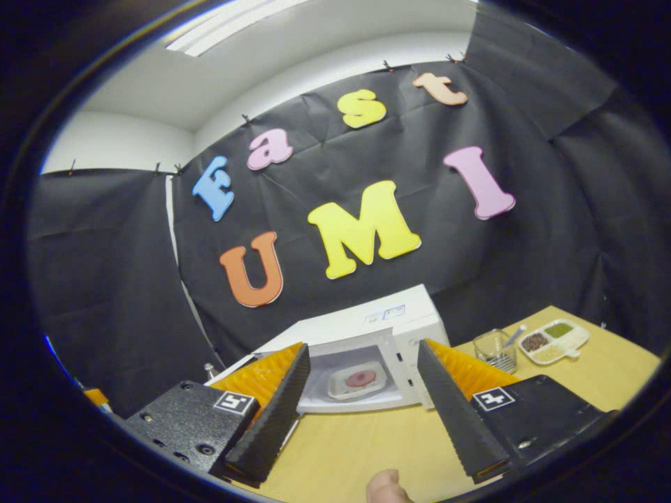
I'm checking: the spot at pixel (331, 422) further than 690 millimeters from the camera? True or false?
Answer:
False
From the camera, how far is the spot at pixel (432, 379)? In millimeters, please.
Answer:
Approximately 106 millimeters
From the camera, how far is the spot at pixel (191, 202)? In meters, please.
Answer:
Approximately 0.956 meters
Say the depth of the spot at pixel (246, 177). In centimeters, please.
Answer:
Approximately 89.0 centimeters
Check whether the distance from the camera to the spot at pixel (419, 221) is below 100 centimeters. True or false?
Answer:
True
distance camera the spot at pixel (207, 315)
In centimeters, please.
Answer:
Approximately 85.4 centimeters
